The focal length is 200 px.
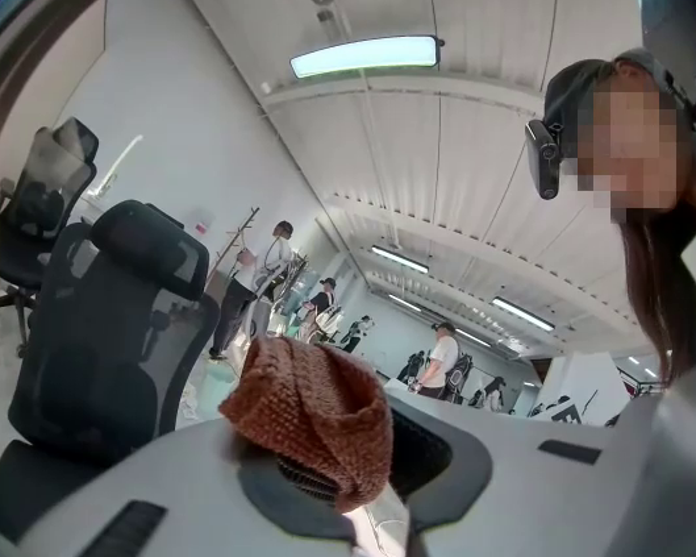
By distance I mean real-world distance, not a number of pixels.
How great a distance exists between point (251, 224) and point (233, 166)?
843mm

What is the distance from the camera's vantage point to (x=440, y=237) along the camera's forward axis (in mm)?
2698

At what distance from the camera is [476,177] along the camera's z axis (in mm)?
1723

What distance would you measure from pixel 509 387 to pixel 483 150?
579.6 centimetres

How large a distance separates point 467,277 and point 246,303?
3.656m

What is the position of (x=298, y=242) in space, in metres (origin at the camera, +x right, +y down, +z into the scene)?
(-0.950, -0.682, 3.737)

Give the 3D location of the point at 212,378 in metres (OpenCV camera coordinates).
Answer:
(-0.930, 0.664, 1.117)

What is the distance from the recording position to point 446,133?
5.002 ft

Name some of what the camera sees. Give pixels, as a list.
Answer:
- cloth (312, 403)

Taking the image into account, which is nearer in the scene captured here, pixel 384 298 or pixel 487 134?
pixel 487 134

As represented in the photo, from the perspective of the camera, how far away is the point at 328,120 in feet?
6.908

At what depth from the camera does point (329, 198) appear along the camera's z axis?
3688 mm

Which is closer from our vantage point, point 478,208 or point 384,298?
point 478,208

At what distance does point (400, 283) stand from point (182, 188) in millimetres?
4857

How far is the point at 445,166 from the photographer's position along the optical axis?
186.2cm

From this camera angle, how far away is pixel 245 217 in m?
2.626

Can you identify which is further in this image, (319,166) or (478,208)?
(319,166)

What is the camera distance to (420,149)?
1857mm
